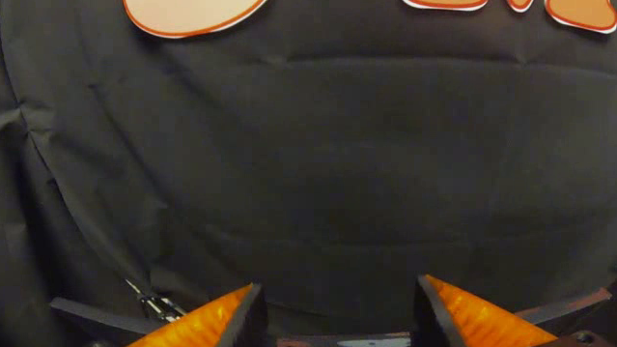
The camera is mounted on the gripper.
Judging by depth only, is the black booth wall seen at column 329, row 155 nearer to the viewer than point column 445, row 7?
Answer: No.
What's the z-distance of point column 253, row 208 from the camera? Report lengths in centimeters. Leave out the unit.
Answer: 54.2
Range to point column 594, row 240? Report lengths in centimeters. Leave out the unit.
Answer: 46.3
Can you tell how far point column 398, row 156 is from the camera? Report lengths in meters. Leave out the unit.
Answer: 0.437
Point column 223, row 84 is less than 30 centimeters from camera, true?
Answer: No.
